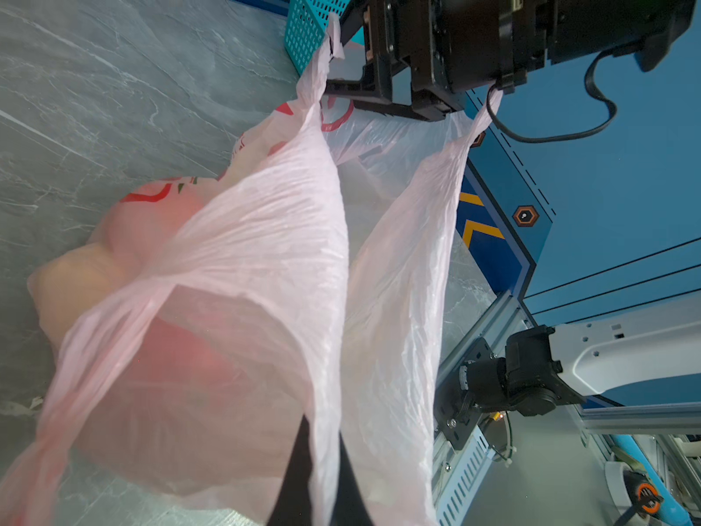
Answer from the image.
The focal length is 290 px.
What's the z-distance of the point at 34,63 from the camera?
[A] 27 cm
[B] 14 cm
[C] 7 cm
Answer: [A]
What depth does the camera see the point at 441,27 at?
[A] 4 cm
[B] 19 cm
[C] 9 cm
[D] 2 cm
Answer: [B]
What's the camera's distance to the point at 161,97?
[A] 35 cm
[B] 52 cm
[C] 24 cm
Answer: [A]
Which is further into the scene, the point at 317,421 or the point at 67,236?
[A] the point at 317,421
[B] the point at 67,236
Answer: [B]
